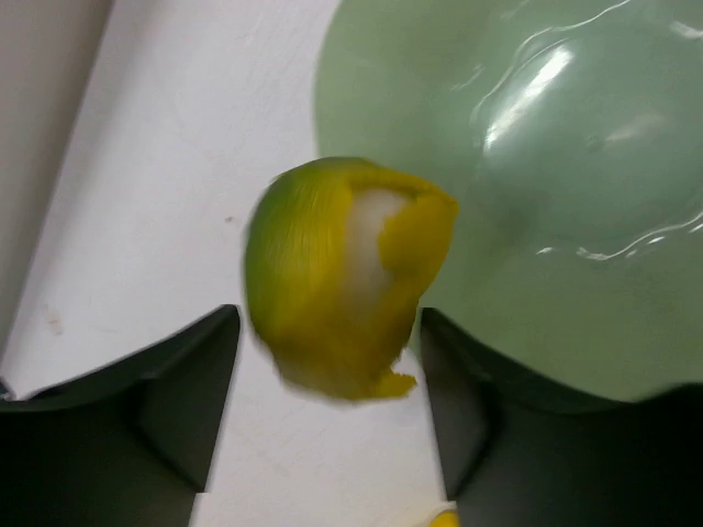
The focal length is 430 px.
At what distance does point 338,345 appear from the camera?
0.114 meters

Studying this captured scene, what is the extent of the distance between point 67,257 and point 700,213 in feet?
1.499

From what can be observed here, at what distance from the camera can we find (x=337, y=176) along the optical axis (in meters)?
0.116

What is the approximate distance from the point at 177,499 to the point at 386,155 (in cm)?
15.8

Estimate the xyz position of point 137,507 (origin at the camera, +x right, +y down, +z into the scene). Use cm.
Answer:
(-3.9, 4.6, 8.1)

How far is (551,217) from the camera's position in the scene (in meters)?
0.204

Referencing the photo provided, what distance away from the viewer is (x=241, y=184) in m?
0.287

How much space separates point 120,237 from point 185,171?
0.314ft

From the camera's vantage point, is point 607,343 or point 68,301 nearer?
point 607,343

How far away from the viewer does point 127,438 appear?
0.076 metres

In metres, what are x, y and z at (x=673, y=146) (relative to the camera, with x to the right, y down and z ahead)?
(0.137, -0.050, 0.177)

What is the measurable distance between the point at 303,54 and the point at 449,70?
0.308ft

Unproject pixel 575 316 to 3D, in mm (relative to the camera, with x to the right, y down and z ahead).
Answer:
(103, 22, 191)

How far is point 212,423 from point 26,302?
437 millimetres

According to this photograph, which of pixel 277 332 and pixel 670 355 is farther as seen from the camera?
pixel 670 355

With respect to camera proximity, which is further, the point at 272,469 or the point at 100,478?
the point at 272,469

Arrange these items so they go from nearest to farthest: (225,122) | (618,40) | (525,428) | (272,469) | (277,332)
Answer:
(525,428), (277,332), (618,40), (225,122), (272,469)

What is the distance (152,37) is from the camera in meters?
0.292

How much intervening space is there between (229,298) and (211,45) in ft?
0.555

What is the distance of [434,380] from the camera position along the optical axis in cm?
12.3

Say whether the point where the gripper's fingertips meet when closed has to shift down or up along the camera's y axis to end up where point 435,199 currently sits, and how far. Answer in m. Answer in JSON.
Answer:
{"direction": "up", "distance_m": 0.036}

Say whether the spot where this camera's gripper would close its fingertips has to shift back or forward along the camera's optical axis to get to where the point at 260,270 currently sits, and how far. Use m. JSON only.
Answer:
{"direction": "back", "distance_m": 0.032}

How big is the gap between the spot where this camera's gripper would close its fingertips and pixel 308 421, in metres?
0.185

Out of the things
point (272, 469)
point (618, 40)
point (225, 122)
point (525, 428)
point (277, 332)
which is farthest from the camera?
point (272, 469)

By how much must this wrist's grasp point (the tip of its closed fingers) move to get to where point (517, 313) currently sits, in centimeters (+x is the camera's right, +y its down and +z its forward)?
(8.5, 0.4, 4.7)

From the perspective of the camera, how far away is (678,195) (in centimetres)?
18.0

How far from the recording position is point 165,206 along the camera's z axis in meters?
0.323
